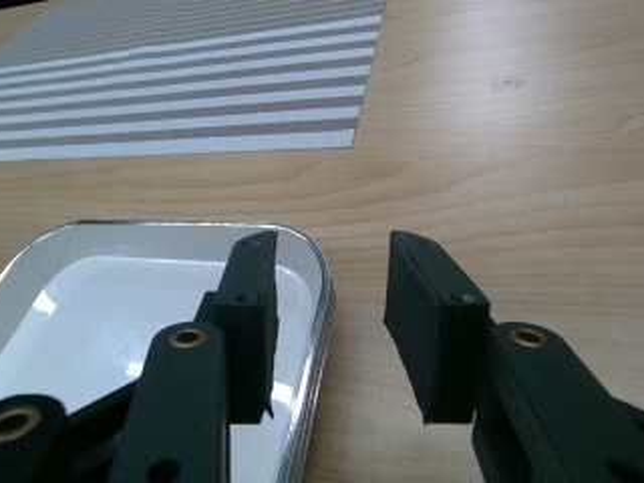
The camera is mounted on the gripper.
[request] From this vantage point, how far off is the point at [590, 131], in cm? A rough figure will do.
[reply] Looks like 21 cm.
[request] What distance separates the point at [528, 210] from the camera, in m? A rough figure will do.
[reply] The depth is 0.19 m.
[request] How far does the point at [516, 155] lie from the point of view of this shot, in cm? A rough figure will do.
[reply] About 21 cm from the camera.
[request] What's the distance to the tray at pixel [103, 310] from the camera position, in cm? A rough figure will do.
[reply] Close to 20 cm.
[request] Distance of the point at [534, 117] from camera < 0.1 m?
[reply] nope
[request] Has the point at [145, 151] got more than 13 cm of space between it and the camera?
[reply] yep
